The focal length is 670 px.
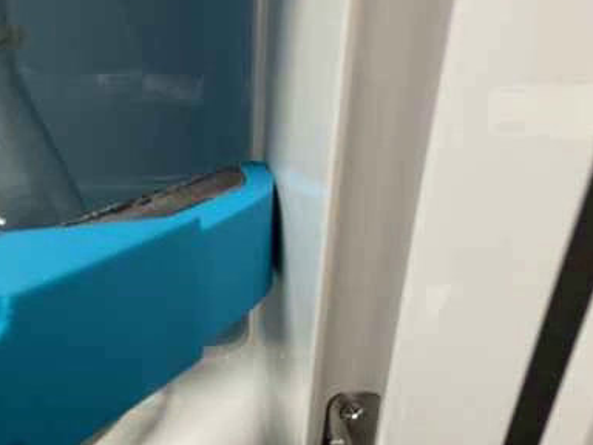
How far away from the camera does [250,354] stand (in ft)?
0.689

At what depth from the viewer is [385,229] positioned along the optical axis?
0.387ft

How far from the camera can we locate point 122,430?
0.630 feet

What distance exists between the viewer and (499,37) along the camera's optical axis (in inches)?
3.60

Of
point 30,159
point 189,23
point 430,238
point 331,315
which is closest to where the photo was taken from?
point 430,238

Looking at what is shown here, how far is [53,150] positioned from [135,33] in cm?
12.6

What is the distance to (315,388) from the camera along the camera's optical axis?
139 millimetres

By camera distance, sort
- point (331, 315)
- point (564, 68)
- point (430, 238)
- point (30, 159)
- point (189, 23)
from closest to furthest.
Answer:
point (564, 68)
point (430, 238)
point (331, 315)
point (30, 159)
point (189, 23)

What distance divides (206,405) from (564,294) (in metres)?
0.136

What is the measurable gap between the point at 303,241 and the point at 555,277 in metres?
0.058

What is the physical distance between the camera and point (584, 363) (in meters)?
0.089

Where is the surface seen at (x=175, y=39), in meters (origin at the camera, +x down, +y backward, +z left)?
(-0.074, -0.281, 0.049)

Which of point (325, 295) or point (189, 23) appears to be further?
point (189, 23)

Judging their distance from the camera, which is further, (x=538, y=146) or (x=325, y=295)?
(x=325, y=295)

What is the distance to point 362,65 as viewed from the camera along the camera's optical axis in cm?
10.8

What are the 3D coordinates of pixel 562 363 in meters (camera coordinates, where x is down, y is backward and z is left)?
(0.019, -0.092, -0.036)

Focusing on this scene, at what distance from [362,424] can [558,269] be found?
0.210 feet

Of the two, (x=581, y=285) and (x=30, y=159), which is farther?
(x=30, y=159)

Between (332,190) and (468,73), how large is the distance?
3.2 cm

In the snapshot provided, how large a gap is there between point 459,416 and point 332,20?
6.9 centimetres

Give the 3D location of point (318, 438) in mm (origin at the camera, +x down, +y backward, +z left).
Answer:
(48, -146, -5)

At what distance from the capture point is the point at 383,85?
0.353ft

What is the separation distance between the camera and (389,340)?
0.418 ft
